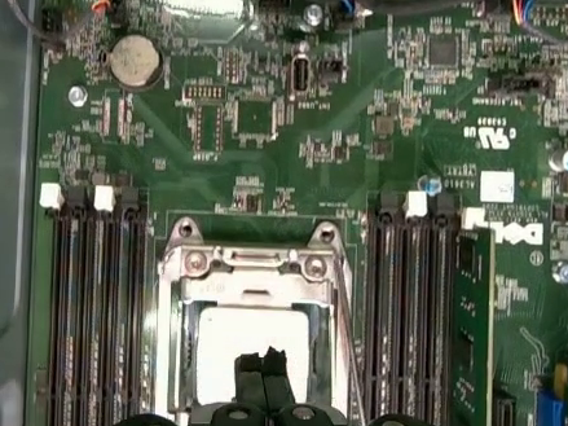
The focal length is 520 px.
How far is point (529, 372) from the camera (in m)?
0.198
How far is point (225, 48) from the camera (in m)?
0.207
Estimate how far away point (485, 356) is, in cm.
16.8
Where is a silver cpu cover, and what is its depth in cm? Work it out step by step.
Pixel: (232, 299)
Edges: (158, 321), (349, 321)
Span in pixels = 349 - 158 = 191 px
Physical span ≈ 7.5 cm
Depth = focal length * physical span / span in pixels = 520 * 7.5 / 191 = 20.4 cm
